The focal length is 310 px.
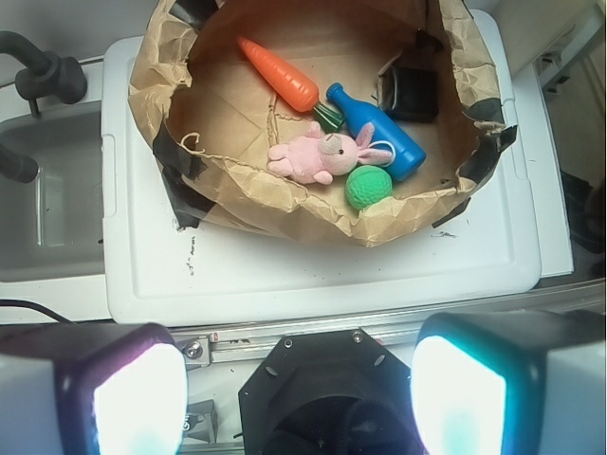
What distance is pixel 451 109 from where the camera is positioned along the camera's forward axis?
0.281 m

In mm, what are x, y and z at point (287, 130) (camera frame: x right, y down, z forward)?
(0, -97, 296)

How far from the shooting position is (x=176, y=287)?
11.07 inches

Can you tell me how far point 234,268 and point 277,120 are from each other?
0.475 feet

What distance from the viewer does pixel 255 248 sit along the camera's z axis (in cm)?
28.2

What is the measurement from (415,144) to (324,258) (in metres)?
0.124

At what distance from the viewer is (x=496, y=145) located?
0.178m

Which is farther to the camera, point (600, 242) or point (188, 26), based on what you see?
point (600, 242)

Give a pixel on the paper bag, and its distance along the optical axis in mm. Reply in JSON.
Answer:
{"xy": [284, 204], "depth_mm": 182}

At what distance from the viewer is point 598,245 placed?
0.516 meters

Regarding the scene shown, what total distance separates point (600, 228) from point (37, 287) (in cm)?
86.6

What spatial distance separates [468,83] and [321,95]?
0.456ft

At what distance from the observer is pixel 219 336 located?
279 millimetres

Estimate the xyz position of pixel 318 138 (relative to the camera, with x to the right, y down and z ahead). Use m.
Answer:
(0.026, -0.082, 0.274)

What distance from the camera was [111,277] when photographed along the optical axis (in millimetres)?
287

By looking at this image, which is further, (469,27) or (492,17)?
(492,17)

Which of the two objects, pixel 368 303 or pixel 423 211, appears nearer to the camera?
pixel 423 211

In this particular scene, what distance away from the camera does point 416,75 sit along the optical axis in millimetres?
273
